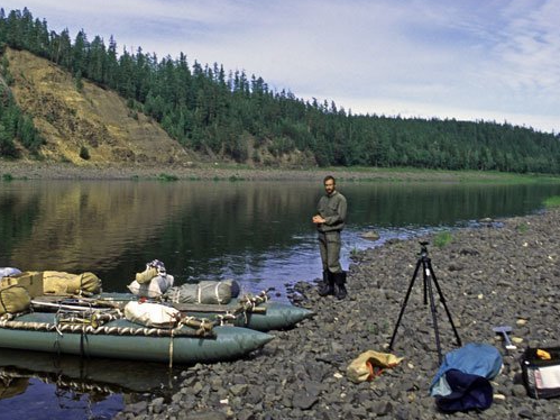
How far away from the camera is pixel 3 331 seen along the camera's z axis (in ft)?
43.7

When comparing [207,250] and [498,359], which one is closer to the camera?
[498,359]

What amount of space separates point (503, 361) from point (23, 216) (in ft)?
117

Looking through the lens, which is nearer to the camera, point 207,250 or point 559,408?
point 559,408

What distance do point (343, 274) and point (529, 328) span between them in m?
6.37

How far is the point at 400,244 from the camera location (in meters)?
30.7

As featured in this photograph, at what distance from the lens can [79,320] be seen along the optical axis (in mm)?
13053

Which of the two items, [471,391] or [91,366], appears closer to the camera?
[471,391]

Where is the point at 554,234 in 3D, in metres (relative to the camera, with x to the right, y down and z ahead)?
(12.43, 1.07, 27.30)

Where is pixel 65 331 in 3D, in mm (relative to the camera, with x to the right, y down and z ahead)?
(-4808, 2728, 12916)

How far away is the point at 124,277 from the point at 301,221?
73.3ft

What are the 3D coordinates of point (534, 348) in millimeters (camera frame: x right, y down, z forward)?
(3823, 2078, 9141)

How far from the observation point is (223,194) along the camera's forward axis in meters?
69.3

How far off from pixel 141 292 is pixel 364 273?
9240mm

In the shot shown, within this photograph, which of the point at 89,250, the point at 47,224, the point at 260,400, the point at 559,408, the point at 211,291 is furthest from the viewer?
the point at 47,224

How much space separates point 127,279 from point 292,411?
13.3 meters

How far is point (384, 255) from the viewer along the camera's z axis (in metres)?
26.6

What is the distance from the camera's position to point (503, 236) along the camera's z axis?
29157 millimetres

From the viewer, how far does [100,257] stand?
25303mm

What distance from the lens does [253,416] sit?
9468 millimetres

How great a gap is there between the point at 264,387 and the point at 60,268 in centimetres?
1475

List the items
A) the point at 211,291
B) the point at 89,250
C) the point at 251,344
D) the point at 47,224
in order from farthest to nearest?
1. the point at 47,224
2. the point at 89,250
3. the point at 211,291
4. the point at 251,344

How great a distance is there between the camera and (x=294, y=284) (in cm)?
2147
